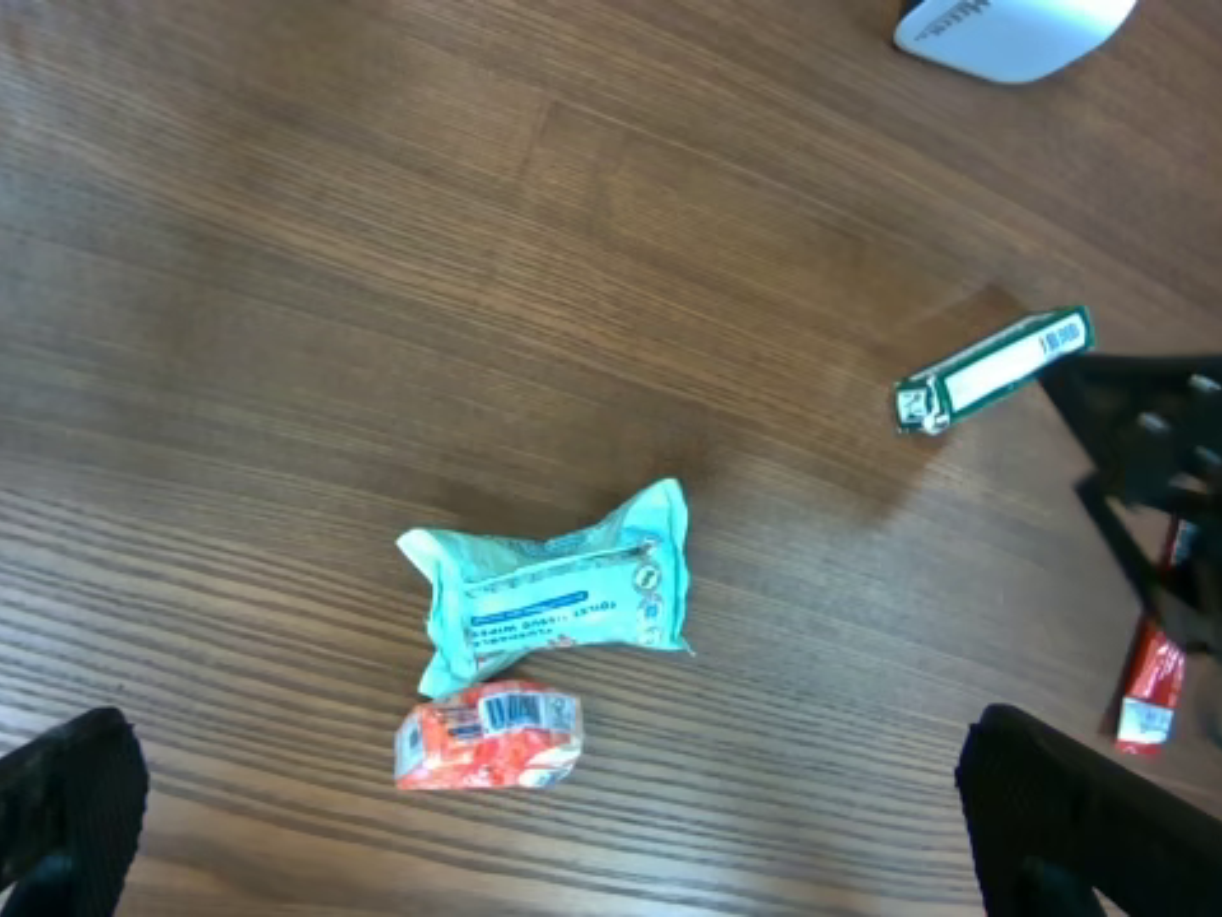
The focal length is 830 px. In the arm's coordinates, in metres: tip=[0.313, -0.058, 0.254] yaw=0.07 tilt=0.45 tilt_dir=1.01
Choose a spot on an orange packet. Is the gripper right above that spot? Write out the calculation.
Orange packet: pixel (495, 737)
Spot straight below the gripper: (384, 479)
Error right in the picture ~ 0.038 m
Error up in the picture ~ -0.099 m
Picture right, in the arm's axes = (cos(yaw), sin(yaw)) = (cos(0.07), sin(0.07)) = (0.998, 0.070)
Picture up, in the arm's axes = (-sin(yaw), cos(yaw)) = (-0.070, 0.998)
Move = error right * picture right + error up * picture up = 0.038 * (0.998, 0.070) + (-0.099) * (-0.070, 0.998) = (0.045, -0.096) m
New position = tip + move = (0.313, -0.058) + (0.045, -0.096) = (0.358, -0.154) m
Length of the move = sqrt(0.045**2 + (-0.096)**2) = 0.106 m
Lined up (within 0.02 m)? 0.106 >= 0.02, so no
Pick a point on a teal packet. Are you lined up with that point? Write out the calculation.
Teal packet: pixel (586, 587)
Spot straight below the gripper: (384, 479)
Error right in the picture ~ 0.076 m
Error up in the picture ~ -0.040 m
Picture right, in the arm's axes = (cos(yaw), sin(yaw)) = (cos(0.07), sin(0.07)) = (0.998, 0.070)
Picture up, in the arm's axes = (-sin(yaw), cos(yaw)) = (-0.070, 0.998)
Move = error right * picture right + error up * picture up = 0.076 * (0.998, 0.070) + (-0.040) * (-0.070, 0.998) = (0.079, -0.035) m
New position = tip + move = (0.313, -0.058) + (0.079, -0.035) = (0.392, -0.093) m
Length of the move = sqrt(0.079**2 + (-0.035)**2) = 0.086 m
Lined up (within 0.02 m)? 0.086 >= 0.02, so no
